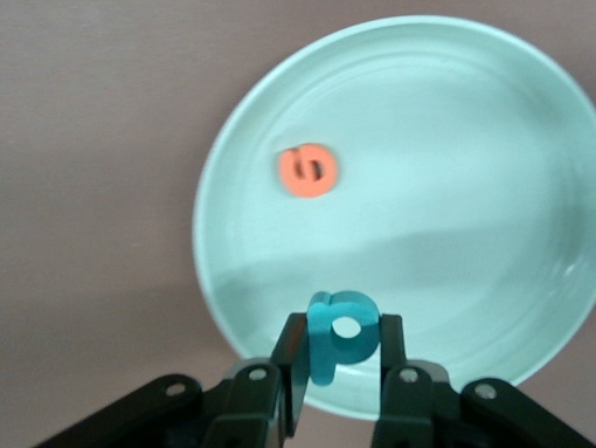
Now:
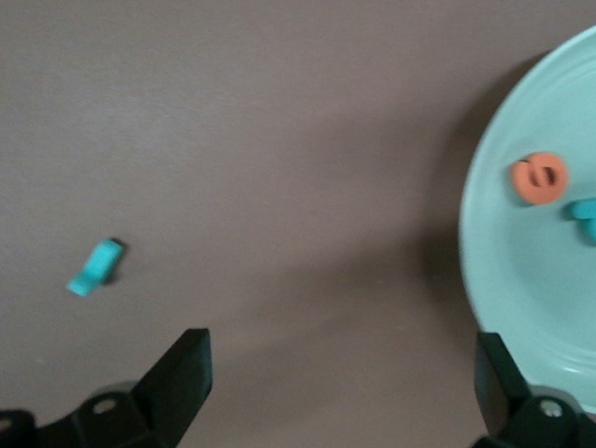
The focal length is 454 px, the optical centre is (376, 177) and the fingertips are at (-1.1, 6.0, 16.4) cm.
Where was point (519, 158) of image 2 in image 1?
[290, 146]
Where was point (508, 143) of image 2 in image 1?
[280, 128]
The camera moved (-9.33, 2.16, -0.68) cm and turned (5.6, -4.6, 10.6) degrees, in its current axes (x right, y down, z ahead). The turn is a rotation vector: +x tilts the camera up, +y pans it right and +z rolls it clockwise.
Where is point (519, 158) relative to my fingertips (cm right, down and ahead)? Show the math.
In image 1: (290, 146)
Lens distortion: small
Corrected for the turn = (290, 146) rotated by (-5.6, 4.6, -10.6) degrees = (327, 203)
Shift in x = 327 − 519 = -192 px
Pixels from centre = 327 − 376 = -49 px
Depth = (focal length × move right − pixels from centre × move ahead) ÷ shift = (454 × (-9.33) − (-49) × (-0.68)) ÷ (-192) = (-4235.82 − 33.32) ÷ (-192) = -4269.14 ÷ (-192) = 22.2 cm
Right of the camera = (x − centre x) × depth ÷ focal length = (519 − 376) × 22.2 ÷ 454 = 7.0 cm
Down from the camera = (y − centre y) × depth ÷ focal length = (158 − 177) × 22.2 ÷ 454 = -0.9 cm
Offset = (right, down, depth) − fingertips = (7.0, -0.9, 22.2) − (-1.1, 6.0, 16.4) = (8.1, -6.9, 5.8) cm
Would the fingertips close on that exact spot? no
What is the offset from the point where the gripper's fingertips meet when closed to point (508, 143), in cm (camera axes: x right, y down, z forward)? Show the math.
In image 1: (280, 128)
Lens distortion: small
Corrected for the turn = (280, 128) rotated by (-5.6, 4.6, -10.6) degrees = (314, 188)
Shift in x = 314 − 508 = -194 px
Pixels from centre = 314 − 376 = -62 px
Depth = (focal length × move right − pixels from centre × move ahead) ÷ shift = (454 × (-9.33) − (-62) × (-0.68)) ÷ (-194) = (-4235.82 − 42.16) ÷ (-194) = -4277.98 ÷ (-194) = 22.1 cm
Right of the camera = (x − centre x) × depth ÷ focal length = (508 − 376) × 22.1 ÷ 454 = 6.4 cm
Down from the camera = (y − centre y) × depth ÷ focal length = (143 − 177) × 22.1 ÷ 454 = -1.7 cm
Offset = (right, down, depth) − fingertips = (6.4, -1.7, 22.1) − (-1.1, 6.0, 16.4) = (7.5, -7.7, 5.7) cm
Would the fingertips close on that exact spot? no
